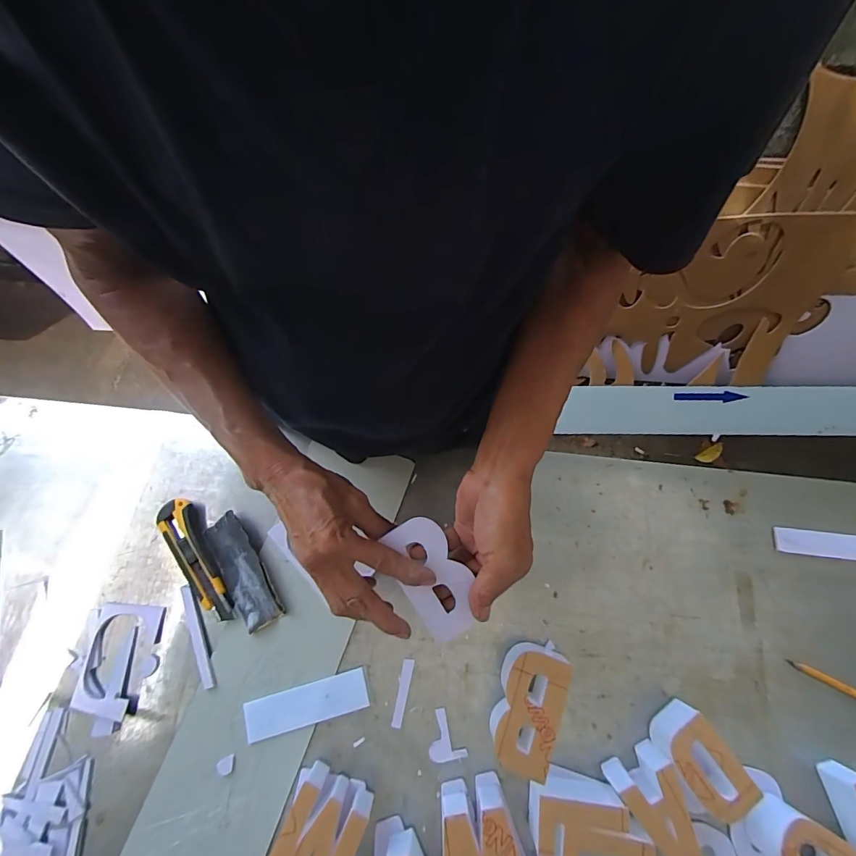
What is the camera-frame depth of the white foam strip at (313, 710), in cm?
44.4
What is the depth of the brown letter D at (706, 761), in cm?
40.7
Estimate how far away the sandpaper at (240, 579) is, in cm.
48.1
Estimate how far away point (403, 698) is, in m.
0.45
